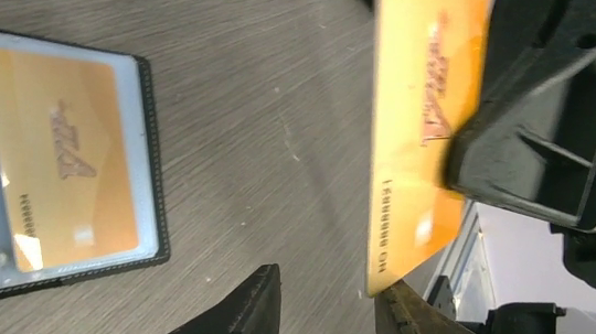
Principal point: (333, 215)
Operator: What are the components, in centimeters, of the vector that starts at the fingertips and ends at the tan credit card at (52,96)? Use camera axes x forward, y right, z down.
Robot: (4.5, -11.2, -6.7)
